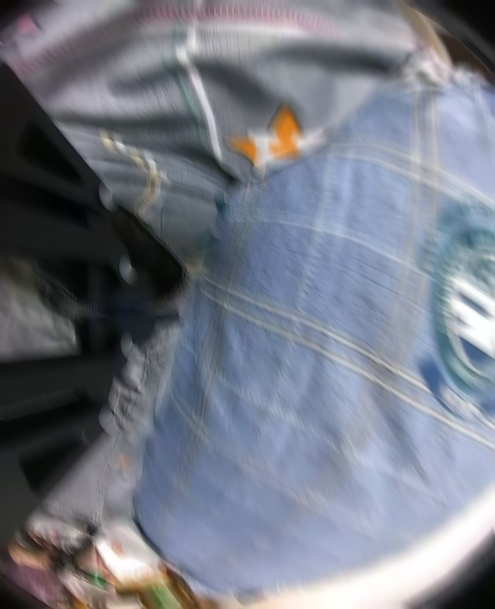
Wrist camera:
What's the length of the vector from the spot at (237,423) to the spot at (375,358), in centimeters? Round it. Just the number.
14

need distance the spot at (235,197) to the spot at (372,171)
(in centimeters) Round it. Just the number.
13

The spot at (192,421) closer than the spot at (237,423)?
no

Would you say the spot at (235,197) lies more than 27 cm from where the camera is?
no

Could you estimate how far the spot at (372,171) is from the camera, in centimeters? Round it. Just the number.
13

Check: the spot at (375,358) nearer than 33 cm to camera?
yes

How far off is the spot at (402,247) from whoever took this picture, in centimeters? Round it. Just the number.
12

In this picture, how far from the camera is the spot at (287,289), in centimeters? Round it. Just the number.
17

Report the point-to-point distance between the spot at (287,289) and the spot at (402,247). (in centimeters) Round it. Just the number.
9

